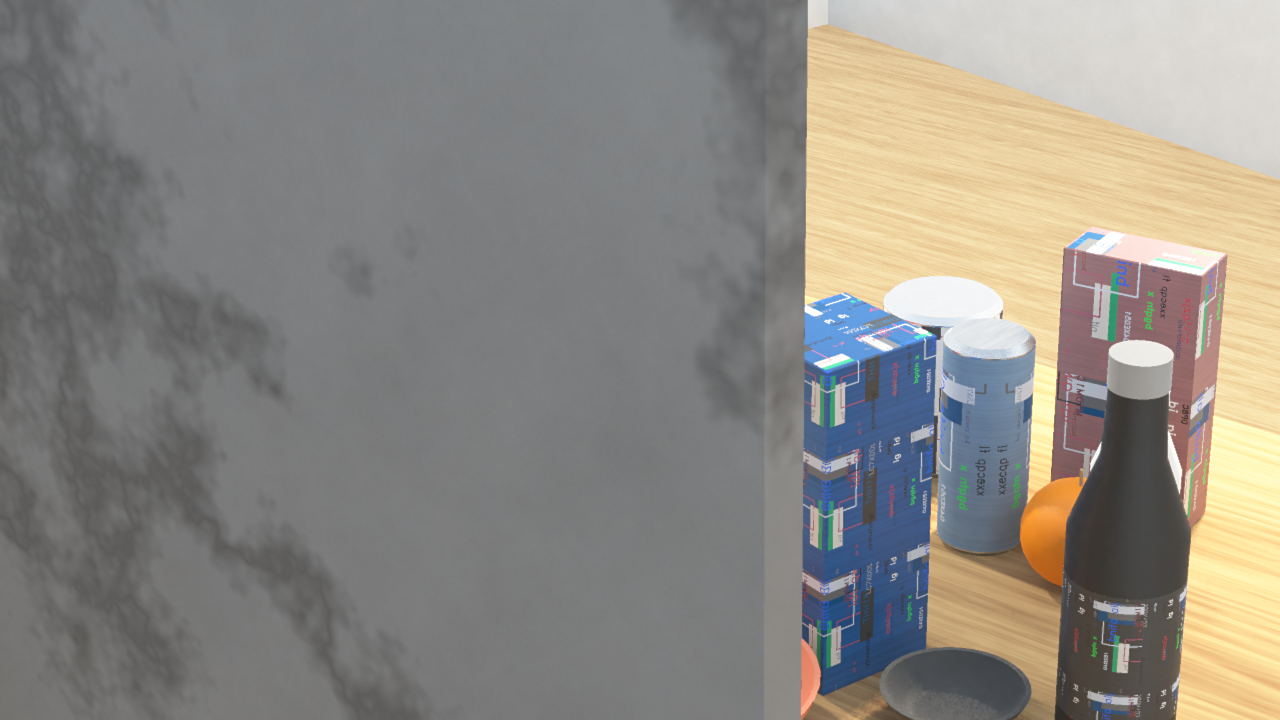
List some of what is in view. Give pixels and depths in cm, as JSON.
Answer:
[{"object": "can", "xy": [985, 435], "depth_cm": 142.1}, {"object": "bottle", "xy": [1126, 556], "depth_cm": 117.3}]

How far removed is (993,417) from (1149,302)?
114 millimetres

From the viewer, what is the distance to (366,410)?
2.855ft

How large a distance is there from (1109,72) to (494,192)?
3.793m

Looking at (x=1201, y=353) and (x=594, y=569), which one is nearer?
(x=594, y=569)

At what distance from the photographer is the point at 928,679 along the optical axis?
1.321 m

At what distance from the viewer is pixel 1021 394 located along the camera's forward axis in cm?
141.7

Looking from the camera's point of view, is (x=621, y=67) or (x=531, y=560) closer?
(x=621, y=67)

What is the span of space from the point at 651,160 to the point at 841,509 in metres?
0.567

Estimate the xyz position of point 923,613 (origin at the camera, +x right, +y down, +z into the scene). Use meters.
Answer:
(0.155, 0.139, 1.348)

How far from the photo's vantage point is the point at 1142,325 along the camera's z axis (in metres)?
1.435

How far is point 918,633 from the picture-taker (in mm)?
1351

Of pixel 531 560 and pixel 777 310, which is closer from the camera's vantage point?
pixel 777 310

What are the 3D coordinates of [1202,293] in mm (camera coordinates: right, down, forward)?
(321, -38, 1410)

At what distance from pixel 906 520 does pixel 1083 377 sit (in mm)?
212

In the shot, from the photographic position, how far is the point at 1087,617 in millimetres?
1197

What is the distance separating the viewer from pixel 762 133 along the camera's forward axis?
0.709 meters

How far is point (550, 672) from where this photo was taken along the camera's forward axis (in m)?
0.852
